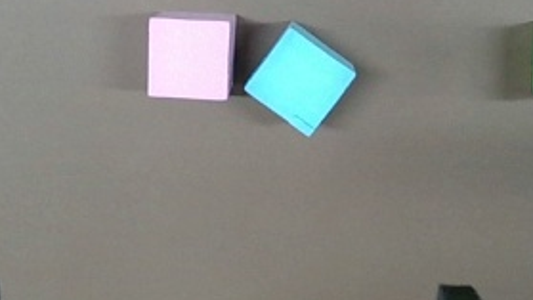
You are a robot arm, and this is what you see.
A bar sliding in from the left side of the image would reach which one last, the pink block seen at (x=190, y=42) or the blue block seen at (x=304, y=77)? the blue block
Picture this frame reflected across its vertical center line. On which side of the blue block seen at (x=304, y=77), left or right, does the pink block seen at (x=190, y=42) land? right
